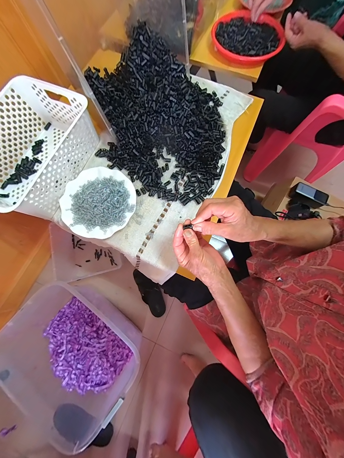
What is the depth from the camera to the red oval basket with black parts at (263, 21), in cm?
57.4
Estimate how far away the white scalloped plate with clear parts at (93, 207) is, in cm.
41.1
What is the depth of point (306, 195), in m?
0.681
